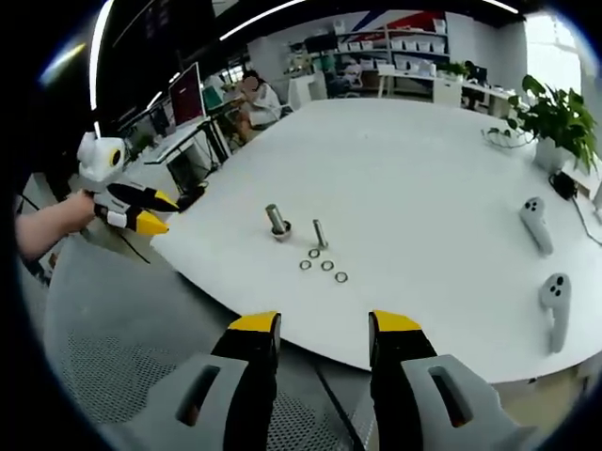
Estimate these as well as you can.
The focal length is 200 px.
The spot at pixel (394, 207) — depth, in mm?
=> 346 mm
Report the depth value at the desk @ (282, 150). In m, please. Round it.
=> 0.61 m
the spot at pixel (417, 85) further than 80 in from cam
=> yep
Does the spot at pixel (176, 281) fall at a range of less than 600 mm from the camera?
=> yep
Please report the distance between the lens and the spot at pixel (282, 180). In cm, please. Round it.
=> 48 cm
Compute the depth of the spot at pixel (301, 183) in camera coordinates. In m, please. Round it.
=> 0.45 m
